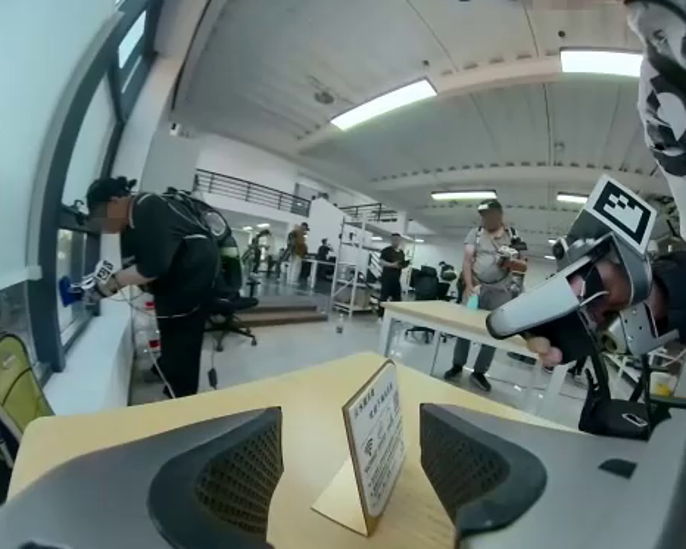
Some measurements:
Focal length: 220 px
point 387,199/point 339,373 farther from lens: point 387,199
camera depth of point 473,149: 8.9 ft
point 315,389 observed depth: 1.1 ft
point 548,339 / point 374,144 distance: 12.2 ft
point 548,339 depth: 0.5 ft
range to point 514,130: 6.7 ft
